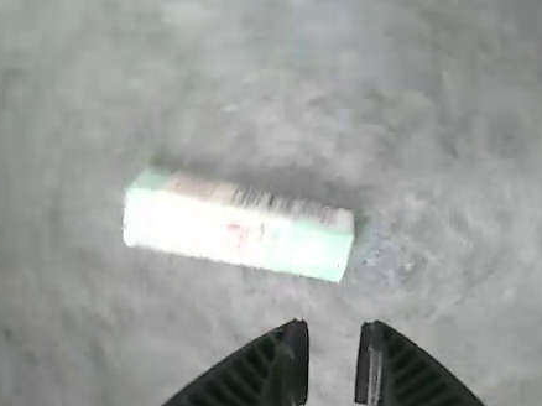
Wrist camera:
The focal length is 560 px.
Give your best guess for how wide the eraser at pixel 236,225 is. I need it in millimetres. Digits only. 21
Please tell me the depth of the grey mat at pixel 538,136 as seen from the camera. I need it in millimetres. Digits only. 148
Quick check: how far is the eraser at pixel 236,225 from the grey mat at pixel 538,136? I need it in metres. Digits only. 0.08
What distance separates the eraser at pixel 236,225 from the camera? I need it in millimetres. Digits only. 145
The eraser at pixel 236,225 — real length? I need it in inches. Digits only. 2
